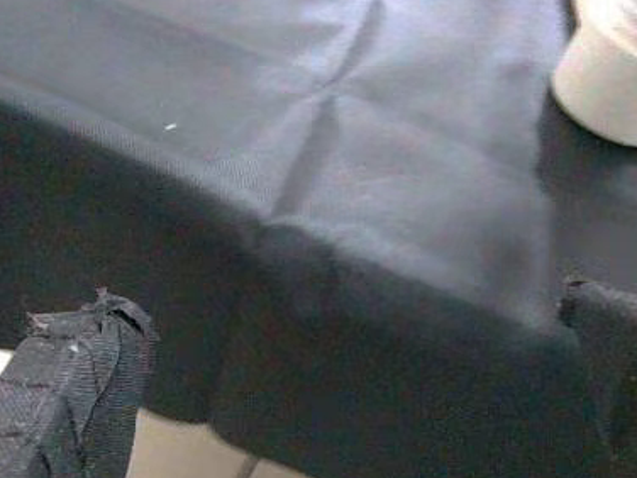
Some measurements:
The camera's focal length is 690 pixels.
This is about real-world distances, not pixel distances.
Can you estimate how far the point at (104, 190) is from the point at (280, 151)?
About 2.2 in
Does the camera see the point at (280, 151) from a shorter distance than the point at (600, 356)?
No
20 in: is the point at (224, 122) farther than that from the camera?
No
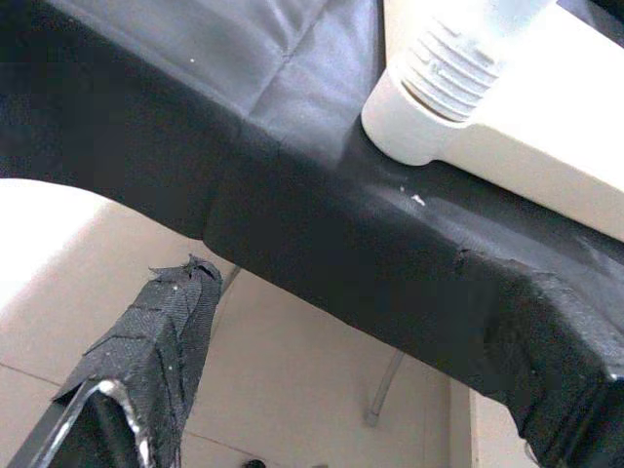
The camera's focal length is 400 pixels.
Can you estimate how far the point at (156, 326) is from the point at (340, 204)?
About 6.2 in
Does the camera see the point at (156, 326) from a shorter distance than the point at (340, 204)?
Yes
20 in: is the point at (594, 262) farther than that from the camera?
No
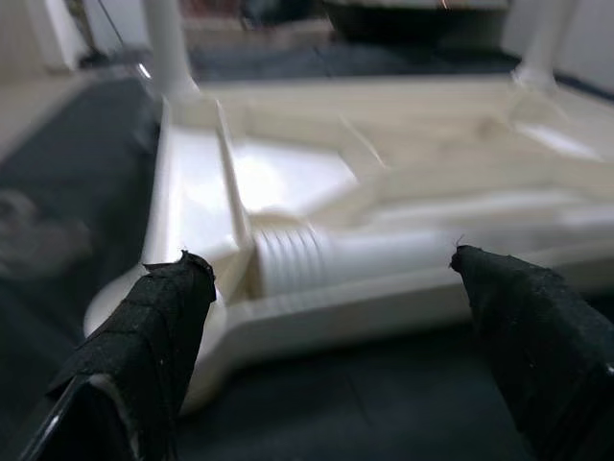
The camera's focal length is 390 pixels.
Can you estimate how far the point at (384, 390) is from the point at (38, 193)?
About 12.3 in
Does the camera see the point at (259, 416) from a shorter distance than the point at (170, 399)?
No
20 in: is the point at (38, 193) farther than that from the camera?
No
